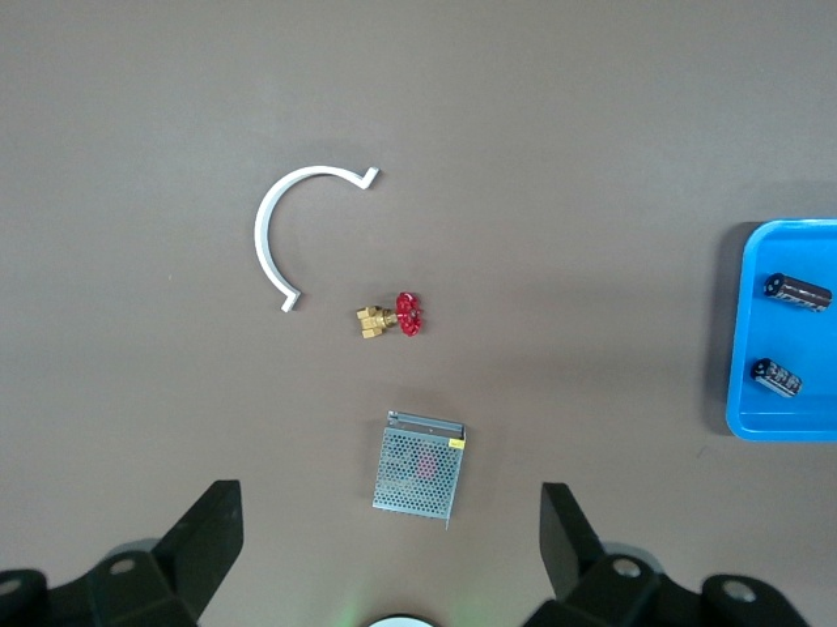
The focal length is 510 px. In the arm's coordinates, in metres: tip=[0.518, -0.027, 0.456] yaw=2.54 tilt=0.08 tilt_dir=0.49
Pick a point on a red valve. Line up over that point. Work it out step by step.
Red valve: at (408, 306)
Where the gripper would land: (427, 311)
Gap right in the picture ~ -0.020 m
Gap up in the picture ~ 0.012 m
Picture right, in the arm's axes = (cos(yaw), sin(yaw)) = (cos(2.54), sin(2.54)) = (-0.824, 0.566)
Picture up, in the arm's axes = (-sin(yaw), cos(yaw)) = (-0.566, -0.824)
Move = gap right * picture right + gap up * picture up = -0.020 * (-0.824, 0.566) + 0.012 * (-0.566, -0.824) = (0.010, -0.021) m
New position = tip + move = (0.518, -0.027) + (0.010, -0.021) = (0.528, -0.048) m
Length of the move = sqrt(0.010**2 + (-0.021)**2) = 0.023 m
Lined up to begin with (within 0.02 m)? 0.023 >= 0.02, so no
